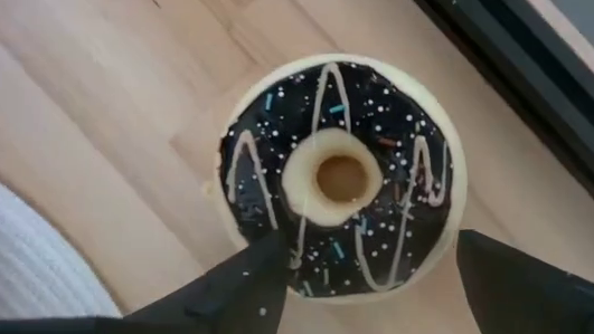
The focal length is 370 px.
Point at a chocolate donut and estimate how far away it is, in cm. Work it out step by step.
Position in the image: (341, 178)
Edges: (243, 99), (442, 253)
Size in the image = √((442 - 243)² + (253 - 99)²) = 252 px
Actual size ≈ 7.7 cm
Distance from the camera = focal length × actual size / size in the image = 370 × 7.7 / 252 = 11.3 cm
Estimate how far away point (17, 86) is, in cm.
13.7
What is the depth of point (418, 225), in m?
0.107
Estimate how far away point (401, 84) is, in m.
0.111
